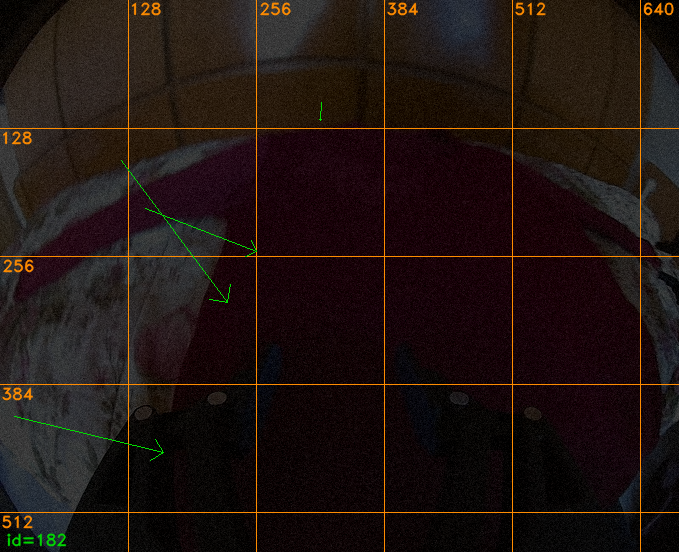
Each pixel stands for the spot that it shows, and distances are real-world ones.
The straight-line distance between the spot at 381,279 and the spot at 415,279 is 2.3 cm.
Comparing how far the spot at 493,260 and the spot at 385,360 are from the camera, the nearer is the spot at 385,360.
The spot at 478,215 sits 22.9 cm from the camera.
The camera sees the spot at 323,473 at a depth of 9.1 cm.
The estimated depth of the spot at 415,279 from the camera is 16.9 cm.
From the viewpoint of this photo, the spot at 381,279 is 16.8 cm away.
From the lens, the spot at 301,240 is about 19.2 cm away.
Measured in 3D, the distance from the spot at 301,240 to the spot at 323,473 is 15.3 cm.
